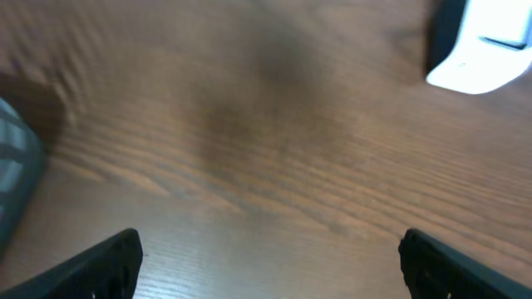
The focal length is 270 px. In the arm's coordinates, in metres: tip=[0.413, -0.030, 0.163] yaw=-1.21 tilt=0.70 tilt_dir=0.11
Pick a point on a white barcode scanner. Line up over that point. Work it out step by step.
White barcode scanner: pixel (480, 38)
Spot straight below the gripper: (229, 222)
Offset right in the image ≈ 0.251 m
Offset up in the image ≈ 0.193 m
Image right, in the arm's axes = (cos(yaw), sin(yaw)) = (cos(-1.21), sin(-1.21)) = (0.353, -0.936)
Image up, in the arm's axes = (-sin(yaw), cos(yaw)) = (0.936, 0.353)
Move = offset right × image right + offset up × image up = 0.251 × (0.353, -0.936) + 0.193 × (0.936, 0.353) = (0.269, -0.167) m
Goal = tip + move = (0.413, -0.030) + (0.269, -0.167) = (0.682, -0.197) m
Length of the move = √(0.269² + (-0.167)²) = 0.317 m
Already lined up (within 0.02 m)? 0.317 ≥ 0.02, so no
